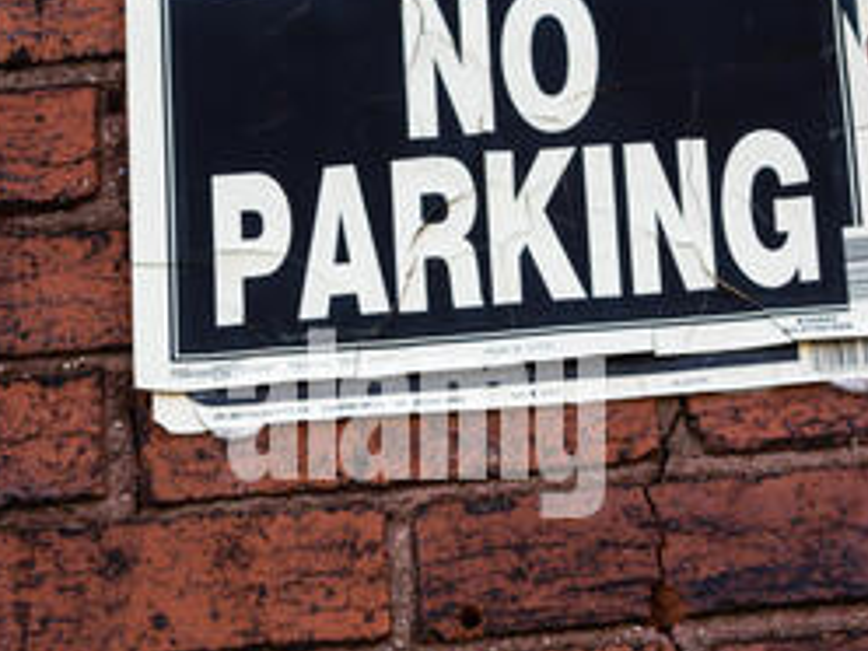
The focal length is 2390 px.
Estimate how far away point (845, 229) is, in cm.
94.8
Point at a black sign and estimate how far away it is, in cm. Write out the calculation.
Location: (512, 152)
Endpoints: (148, 173), (855, 131)
Size in the image = sqrt((855 - 148)**2 + (173 - 131)**2) = 708 px
Real size ~ 28.3 cm
Depth = focal length * real size / size in the image = 2390 * 28.3 / 708 = 95.5 cm
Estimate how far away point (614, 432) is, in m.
0.946
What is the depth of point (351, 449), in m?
0.946
